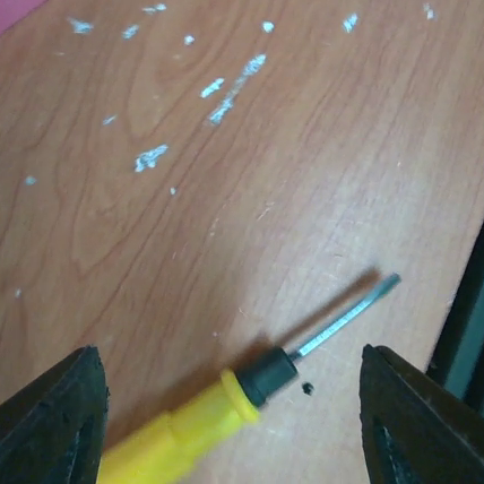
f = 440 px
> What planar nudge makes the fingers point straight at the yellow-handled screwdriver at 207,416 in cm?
left 0.8cm, then down 5.4cm
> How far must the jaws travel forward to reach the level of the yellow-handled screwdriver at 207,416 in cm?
3.5cm
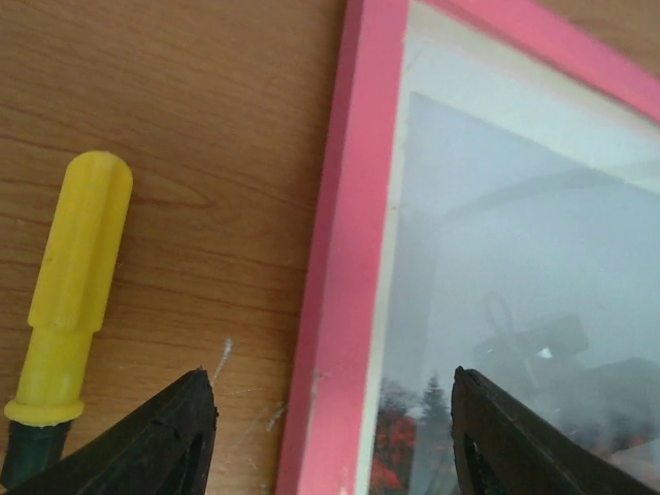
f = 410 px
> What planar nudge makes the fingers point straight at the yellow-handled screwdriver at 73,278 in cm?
left 7.5cm, then up 1.5cm
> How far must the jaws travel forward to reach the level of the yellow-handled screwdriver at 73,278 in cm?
3.0cm
